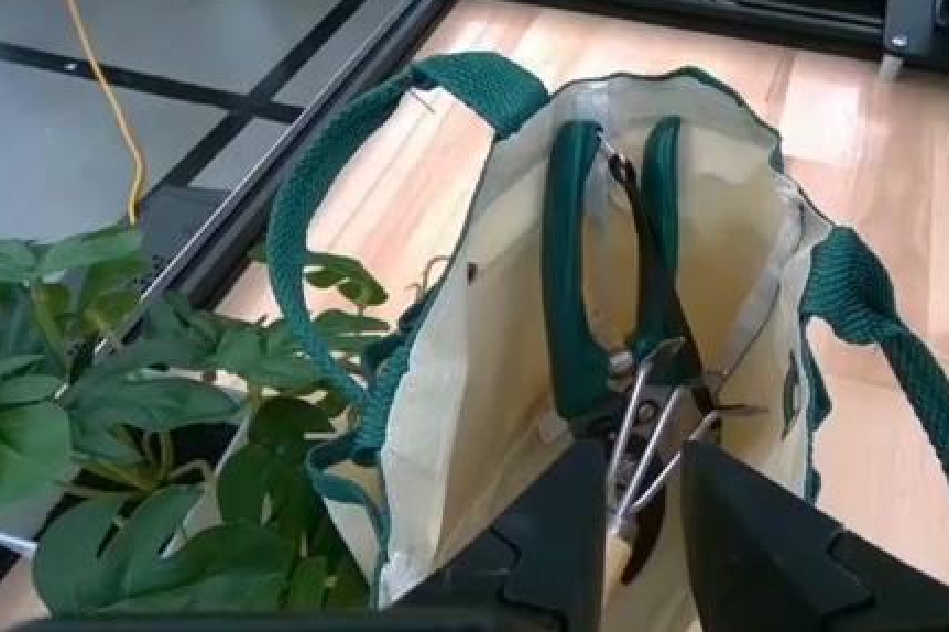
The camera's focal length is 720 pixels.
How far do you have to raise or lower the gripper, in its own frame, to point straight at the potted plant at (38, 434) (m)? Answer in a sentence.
In the gripper frame, the vertical correction needed to align with the potted plant at (38, 434) is 0.021 metres down.
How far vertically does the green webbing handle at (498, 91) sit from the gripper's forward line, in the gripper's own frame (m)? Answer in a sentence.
That's 0.057 metres up, gripper frame.
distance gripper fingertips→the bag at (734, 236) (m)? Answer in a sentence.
The fingertips are 0.132 metres from the bag at (734, 236).
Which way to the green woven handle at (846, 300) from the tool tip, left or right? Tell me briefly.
Confirmed: right.
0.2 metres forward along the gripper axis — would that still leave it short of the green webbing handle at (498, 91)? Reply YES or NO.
NO
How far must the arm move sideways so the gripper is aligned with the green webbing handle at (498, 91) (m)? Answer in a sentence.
It's 0.033 metres to the left.
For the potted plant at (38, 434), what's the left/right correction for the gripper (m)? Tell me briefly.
Probably 0.141 metres to the left.
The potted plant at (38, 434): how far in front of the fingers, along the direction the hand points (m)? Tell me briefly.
Estimated 0.057 metres.
